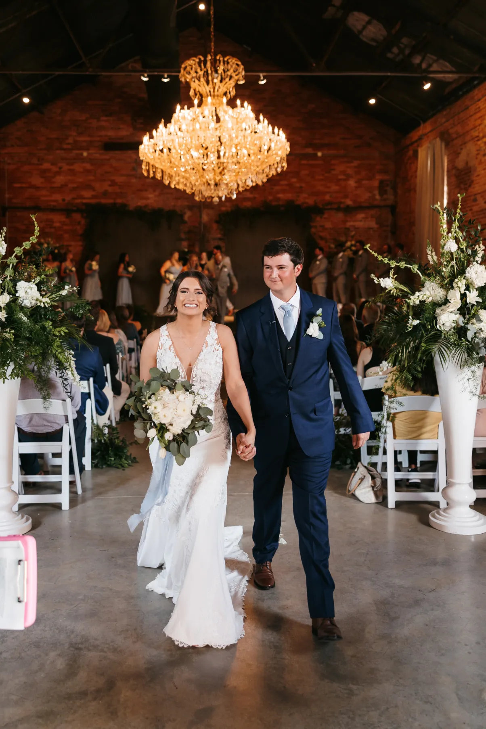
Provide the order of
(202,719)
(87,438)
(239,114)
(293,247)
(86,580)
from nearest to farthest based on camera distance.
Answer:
(202,719) < (293,247) < (86,580) < (87,438) < (239,114)

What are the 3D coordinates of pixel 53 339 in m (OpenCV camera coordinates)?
(-1.15, -0.15, 3.96)

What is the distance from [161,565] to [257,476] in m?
0.91

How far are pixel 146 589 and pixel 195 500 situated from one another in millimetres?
823

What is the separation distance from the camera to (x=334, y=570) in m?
3.53

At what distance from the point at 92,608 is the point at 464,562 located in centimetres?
201

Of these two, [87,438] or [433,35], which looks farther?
[433,35]

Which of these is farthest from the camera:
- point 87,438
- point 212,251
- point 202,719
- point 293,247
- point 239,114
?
point 212,251

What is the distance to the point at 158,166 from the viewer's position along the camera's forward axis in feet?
32.0

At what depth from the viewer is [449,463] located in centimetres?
424

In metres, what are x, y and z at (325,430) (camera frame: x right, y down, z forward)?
(0.36, 0.29, 2.86)

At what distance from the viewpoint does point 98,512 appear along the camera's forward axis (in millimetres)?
4574

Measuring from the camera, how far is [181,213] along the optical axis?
48.1 feet

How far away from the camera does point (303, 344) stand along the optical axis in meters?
2.85

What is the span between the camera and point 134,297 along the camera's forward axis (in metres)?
14.9

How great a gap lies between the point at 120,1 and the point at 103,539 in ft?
33.2

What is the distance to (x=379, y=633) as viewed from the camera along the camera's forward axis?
2.83 meters

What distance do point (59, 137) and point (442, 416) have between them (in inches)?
495

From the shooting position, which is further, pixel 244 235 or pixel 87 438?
pixel 244 235

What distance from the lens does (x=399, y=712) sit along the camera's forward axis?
2.25 meters

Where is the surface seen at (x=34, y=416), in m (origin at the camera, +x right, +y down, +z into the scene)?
(-1.54, 0.39, 4.80)

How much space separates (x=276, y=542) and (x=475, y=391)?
1684 mm

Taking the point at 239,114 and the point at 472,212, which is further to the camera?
the point at 472,212
